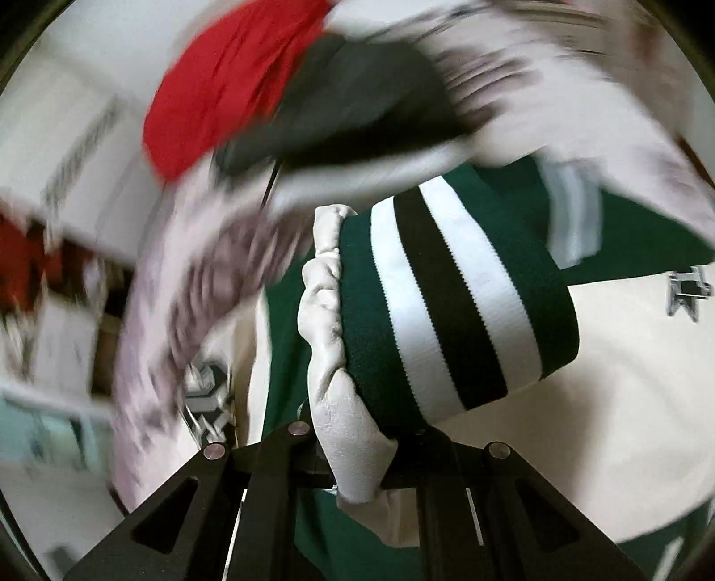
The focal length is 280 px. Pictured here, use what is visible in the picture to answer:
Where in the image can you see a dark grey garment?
(358, 107)

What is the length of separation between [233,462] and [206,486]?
15 mm

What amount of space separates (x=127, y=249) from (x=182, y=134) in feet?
2.549

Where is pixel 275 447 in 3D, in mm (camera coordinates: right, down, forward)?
(-24, 43, 72)

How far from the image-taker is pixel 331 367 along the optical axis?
0.210ft

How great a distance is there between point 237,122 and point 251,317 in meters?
0.561

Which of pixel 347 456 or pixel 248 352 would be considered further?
pixel 248 352

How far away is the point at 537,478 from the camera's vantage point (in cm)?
5.2

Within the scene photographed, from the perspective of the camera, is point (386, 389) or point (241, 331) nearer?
point (386, 389)

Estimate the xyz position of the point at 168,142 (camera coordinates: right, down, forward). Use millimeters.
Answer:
(-608, -523, 620)

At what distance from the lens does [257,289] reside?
25.3cm

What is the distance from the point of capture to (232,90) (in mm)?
464

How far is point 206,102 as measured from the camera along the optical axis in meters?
0.513

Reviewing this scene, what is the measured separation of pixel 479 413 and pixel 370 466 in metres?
0.093

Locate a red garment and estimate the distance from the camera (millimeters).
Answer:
[224,90], 471 millimeters

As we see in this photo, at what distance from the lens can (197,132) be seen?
56.7cm

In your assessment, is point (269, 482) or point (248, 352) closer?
point (269, 482)

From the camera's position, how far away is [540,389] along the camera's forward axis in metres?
0.118

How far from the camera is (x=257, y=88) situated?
46.4 centimetres

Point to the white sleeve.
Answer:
(331, 322)
